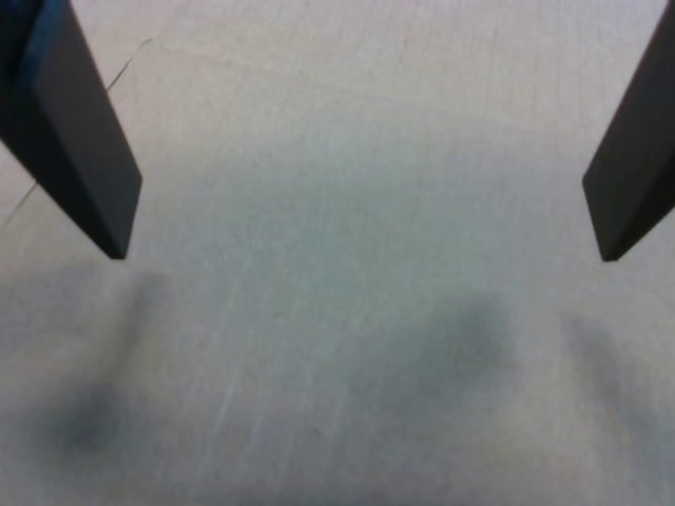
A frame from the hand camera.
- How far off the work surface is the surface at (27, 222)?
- 0.0 cm
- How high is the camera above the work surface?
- 10.8 cm
